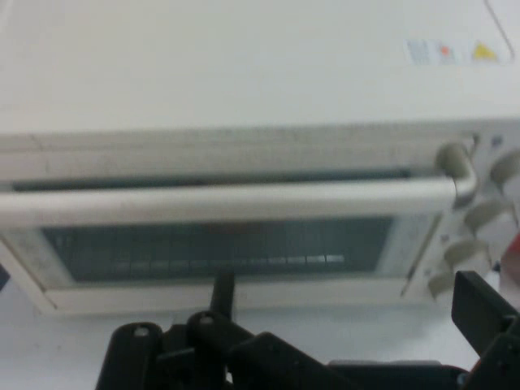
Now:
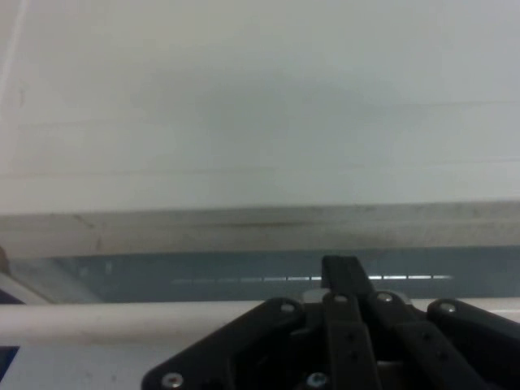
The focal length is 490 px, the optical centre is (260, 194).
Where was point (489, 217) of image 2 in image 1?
[305, 140]
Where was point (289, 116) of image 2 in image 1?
[181, 81]
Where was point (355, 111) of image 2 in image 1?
[224, 79]
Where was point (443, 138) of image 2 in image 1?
[277, 93]
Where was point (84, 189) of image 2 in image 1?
[38, 120]
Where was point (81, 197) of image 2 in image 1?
[36, 124]
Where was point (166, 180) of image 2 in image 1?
[95, 115]
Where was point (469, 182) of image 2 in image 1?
[289, 116]
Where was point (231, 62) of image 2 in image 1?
[146, 51]
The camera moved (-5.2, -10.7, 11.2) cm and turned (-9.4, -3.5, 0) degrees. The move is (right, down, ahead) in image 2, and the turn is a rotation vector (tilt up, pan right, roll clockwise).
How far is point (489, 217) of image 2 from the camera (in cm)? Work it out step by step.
Same point in image 1: (305, 140)
Lens distortion: small
Corrected for the turn = (305, 140) rotated by (9.4, 3.5, 0) degrees = (337, 56)
Disparity in y = 56 - 217 = -161 px
Pixels from centre = 56 - 194 = -138 px
Depth = (focal length * move down - pixels from centre * move ahead) / disparity = (490 * (-10.7) - (-138) * 11.2) / (-161) = (-5243 - (-1545.6)) / (-161) = -3697.4 / (-161) = 23.0 cm
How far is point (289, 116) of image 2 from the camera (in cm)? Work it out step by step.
Same point in image 1: (181, 81)
Lens distortion: small
Corrected for the turn = (181, 81) rotated by (9.4, 3.5, 0) degrees = (208, -7)
Disparity in y = -7 - 116 = -123 px
Pixels from centre = -7 - 194 = -201 px
Depth = (focal length * move down - pixels from centre * move ahead) / disparity = (490 * (-10.7) - (-201) * 11.2) / (-123) = (-5243 - (-2251.2)) / (-123) = -2991.8 / (-123) = 24.3 cm
